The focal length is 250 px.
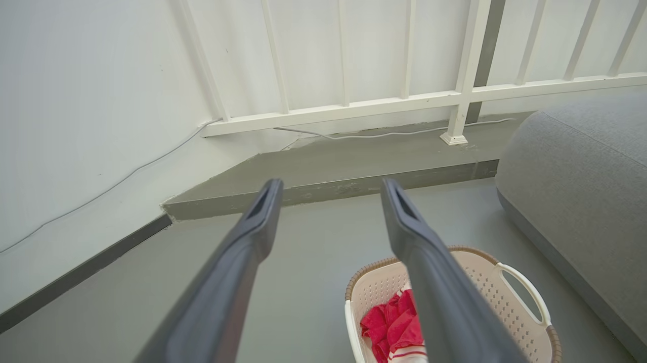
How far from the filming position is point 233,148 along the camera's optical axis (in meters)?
0.902

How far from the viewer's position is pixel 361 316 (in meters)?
0.487

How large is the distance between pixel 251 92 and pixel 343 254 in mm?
633

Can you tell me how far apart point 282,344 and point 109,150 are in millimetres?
641

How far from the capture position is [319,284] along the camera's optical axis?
0.591 meters

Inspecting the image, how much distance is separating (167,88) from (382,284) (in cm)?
74.6

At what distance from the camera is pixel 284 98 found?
0.741 m

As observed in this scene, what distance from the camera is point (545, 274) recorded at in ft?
1.760

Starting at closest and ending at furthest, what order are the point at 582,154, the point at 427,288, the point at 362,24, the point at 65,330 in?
the point at 427,288
the point at 582,154
the point at 65,330
the point at 362,24

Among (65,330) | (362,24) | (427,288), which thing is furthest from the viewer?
(362,24)

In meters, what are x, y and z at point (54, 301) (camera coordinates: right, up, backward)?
(-0.719, -0.324, -0.615)

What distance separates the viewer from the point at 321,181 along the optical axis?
796mm

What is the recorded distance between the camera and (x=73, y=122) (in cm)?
54.6

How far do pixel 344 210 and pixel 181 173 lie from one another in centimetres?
54.0

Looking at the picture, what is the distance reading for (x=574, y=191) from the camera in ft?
1.406

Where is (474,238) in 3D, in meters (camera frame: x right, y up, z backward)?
(0.392, -0.149, -0.639)

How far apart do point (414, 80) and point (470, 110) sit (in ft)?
1.004

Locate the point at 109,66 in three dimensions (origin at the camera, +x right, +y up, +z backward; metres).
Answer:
(-0.516, 0.276, -0.557)

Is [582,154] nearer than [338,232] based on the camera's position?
Yes

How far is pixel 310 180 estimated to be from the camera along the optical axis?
808 mm

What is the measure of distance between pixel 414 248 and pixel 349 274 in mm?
565

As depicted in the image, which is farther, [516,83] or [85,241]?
[516,83]

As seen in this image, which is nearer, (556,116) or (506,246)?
(556,116)
